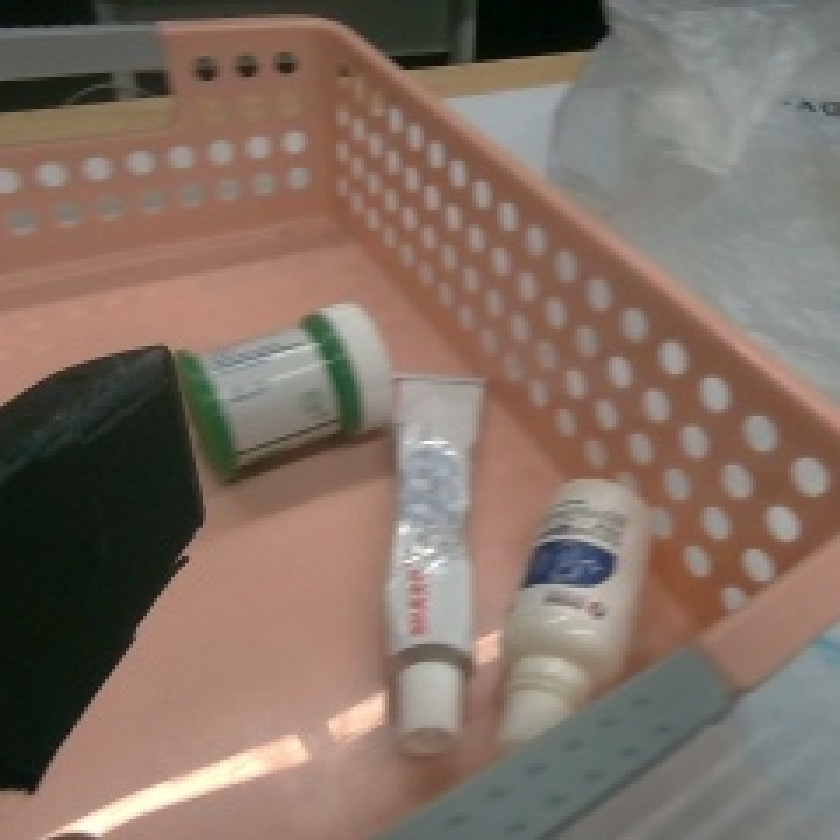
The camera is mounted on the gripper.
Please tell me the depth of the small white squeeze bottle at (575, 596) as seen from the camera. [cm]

about 17.7 centimeters

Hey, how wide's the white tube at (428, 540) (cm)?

about 2.1 centimeters

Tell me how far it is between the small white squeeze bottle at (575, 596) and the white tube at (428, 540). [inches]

about 1.8 inches

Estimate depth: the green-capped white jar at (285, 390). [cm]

about 21.2 centimeters

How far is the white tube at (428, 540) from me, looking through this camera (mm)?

about 200 millimeters

